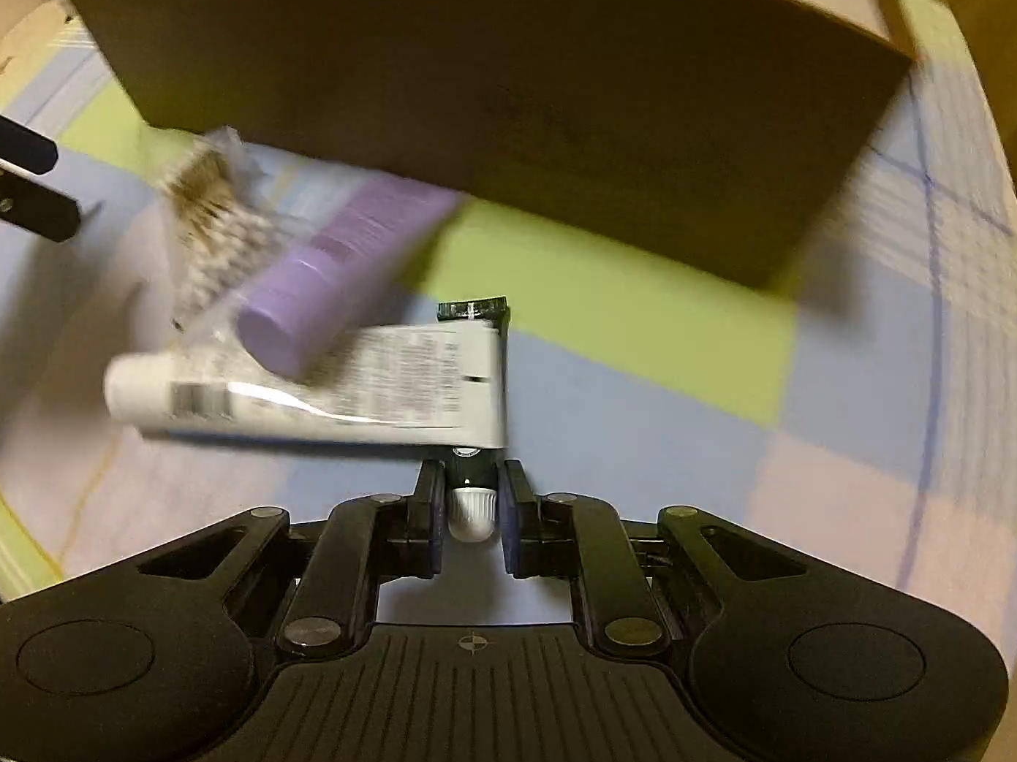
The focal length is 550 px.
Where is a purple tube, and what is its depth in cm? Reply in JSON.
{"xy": [325, 284], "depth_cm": 17.5}
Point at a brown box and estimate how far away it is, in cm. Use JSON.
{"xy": [670, 63], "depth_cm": 12.8}
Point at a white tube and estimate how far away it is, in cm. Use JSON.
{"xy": [398, 383], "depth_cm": 17.9}
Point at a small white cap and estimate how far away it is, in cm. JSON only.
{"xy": [471, 515], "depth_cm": 14.0}
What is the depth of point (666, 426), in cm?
18.3
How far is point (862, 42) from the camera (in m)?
0.091
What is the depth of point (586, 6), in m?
0.123
